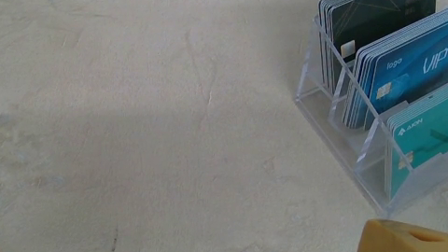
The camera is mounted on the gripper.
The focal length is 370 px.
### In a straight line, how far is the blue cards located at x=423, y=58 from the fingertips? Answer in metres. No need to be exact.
About 0.20 m

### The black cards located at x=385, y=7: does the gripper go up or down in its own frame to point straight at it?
Up

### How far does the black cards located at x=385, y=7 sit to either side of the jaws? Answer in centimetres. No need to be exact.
13 cm to the right

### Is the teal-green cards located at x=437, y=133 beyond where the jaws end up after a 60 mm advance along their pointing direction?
Yes

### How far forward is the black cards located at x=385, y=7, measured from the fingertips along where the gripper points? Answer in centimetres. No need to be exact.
About 15 cm

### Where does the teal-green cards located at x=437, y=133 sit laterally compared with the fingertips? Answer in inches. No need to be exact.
6 in to the right

